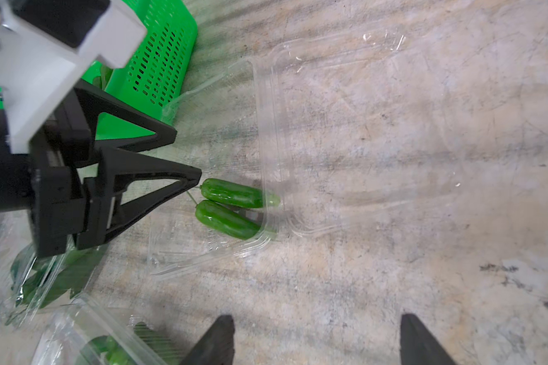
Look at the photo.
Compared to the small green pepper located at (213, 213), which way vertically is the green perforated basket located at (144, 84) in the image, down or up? Up.
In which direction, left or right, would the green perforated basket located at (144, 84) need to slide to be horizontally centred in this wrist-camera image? Right.
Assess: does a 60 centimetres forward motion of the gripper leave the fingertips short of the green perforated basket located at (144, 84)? No.
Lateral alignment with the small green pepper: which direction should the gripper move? Left.
